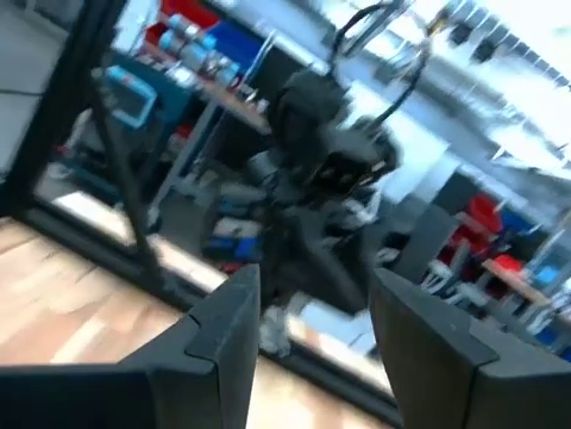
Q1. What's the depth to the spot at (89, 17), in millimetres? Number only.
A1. 447

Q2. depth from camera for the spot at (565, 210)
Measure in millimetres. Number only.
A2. 4064

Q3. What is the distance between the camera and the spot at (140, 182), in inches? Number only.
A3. 90.5

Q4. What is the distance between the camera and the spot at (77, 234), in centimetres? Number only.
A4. 54.6

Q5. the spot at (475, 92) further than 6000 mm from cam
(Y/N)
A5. N

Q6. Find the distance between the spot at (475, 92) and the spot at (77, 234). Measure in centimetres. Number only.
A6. 433.9

